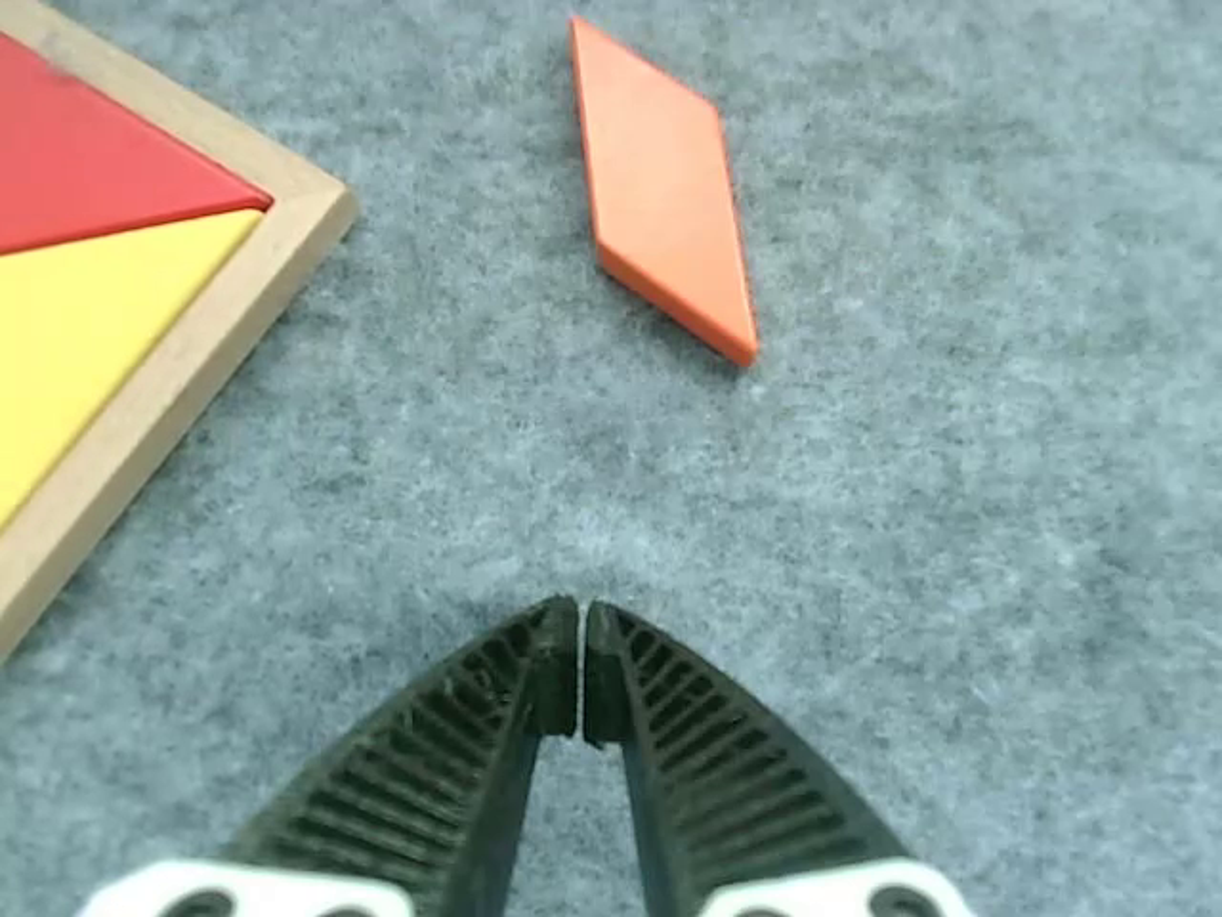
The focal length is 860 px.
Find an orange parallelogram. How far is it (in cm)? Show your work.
Pixel: (667, 188)
Endpoints: (588, 203), (729, 179)
Size in pixels = √((729 − 588)² + (203 − 179)²) = 143 px
Actual size ≈ 2.6 cm
Depth = focal length × actual size / size in pixels = 860 × 2.6 / 143 = 15.6 cm
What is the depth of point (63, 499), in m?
0.14
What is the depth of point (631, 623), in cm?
12.1
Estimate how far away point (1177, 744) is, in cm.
13.6
